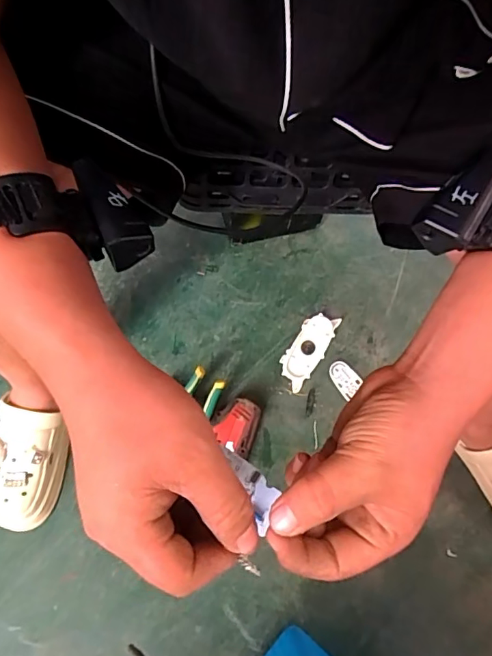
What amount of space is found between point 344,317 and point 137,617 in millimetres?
578

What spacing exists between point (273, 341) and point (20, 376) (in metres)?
0.410

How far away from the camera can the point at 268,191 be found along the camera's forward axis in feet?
2.170

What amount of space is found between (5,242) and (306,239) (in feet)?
2.361

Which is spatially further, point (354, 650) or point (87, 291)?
point (354, 650)

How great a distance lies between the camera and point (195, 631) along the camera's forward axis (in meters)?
0.696

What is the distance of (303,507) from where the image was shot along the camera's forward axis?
0.774ft

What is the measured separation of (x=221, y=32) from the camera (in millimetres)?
294

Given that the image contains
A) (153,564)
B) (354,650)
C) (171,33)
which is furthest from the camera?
(354,650)

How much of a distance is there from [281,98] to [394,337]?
59.4 cm

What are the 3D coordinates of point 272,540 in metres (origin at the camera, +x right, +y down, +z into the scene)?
(0.013, 0.108, 0.244)

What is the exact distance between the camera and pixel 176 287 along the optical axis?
35.30 inches

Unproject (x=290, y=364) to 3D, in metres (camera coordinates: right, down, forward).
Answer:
(0.076, 0.063, 0.824)

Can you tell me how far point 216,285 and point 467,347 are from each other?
0.661 m

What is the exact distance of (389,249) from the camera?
2.977 feet

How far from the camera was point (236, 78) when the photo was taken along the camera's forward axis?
12.78 inches

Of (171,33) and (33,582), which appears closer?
(171,33)

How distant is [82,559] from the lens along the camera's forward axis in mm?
737

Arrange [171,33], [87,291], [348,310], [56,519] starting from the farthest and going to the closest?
[348,310] > [56,519] > [171,33] > [87,291]

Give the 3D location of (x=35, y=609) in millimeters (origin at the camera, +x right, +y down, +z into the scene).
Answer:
(-310, 414, 712)

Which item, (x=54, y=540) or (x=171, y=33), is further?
(x=54, y=540)

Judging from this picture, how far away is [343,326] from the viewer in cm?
86.2

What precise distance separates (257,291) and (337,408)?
0.255 meters
